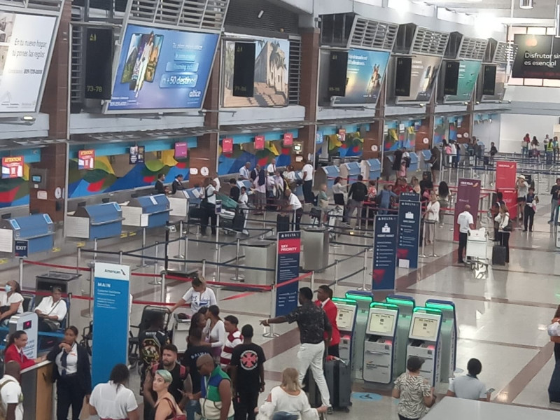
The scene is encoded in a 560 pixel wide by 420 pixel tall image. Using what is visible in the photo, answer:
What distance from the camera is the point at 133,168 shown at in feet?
86.6

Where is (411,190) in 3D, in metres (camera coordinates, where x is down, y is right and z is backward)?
(-0.51, 3.34, -24.83)

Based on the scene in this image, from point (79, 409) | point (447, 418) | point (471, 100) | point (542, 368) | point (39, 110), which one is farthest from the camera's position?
point (471, 100)

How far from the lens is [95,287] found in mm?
10711

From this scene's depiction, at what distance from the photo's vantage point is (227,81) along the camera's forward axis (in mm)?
27312

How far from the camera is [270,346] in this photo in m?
13.4

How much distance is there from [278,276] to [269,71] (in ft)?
52.8

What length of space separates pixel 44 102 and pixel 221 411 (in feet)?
45.3

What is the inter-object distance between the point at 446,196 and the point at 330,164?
8573 millimetres

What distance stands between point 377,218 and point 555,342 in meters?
5.97

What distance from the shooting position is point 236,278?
17.9m

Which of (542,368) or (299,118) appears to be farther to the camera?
(299,118)

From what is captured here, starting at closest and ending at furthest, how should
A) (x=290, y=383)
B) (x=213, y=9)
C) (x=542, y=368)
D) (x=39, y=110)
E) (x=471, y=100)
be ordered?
(x=290, y=383), (x=542, y=368), (x=39, y=110), (x=213, y=9), (x=471, y=100)

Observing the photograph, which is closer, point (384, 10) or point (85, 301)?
point (85, 301)

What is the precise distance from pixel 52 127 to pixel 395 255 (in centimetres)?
821

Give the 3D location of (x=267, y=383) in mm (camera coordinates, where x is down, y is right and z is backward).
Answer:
(2074, -146, -11641)

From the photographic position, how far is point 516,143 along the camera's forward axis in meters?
58.2

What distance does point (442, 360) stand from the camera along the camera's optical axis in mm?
12117

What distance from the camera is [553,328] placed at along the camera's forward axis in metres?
11.4

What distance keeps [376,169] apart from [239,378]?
90.5ft

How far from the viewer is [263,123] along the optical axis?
30344 mm

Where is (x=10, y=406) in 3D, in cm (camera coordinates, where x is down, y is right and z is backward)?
(164, -225, -816)

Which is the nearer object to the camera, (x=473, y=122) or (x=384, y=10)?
(x=384, y=10)
